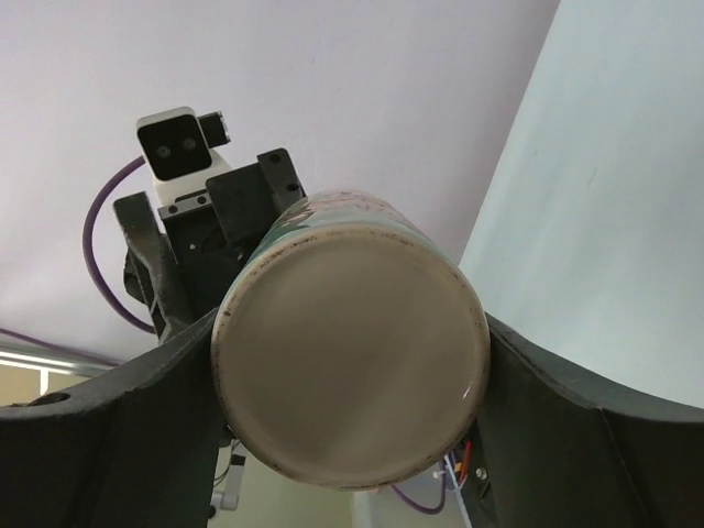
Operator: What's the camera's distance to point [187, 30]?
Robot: approx. 64.6 cm
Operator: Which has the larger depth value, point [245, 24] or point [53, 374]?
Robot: point [53, 374]
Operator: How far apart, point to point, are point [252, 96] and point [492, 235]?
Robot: approx. 44.2 cm
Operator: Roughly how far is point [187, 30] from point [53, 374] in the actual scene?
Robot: approx. 71.5 cm
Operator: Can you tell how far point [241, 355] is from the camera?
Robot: approx. 10.7 cm
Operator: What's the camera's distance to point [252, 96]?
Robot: approx. 69.2 cm
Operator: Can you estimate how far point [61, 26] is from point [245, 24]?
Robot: approx. 27.0 cm
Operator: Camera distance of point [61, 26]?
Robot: approx. 63.1 cm
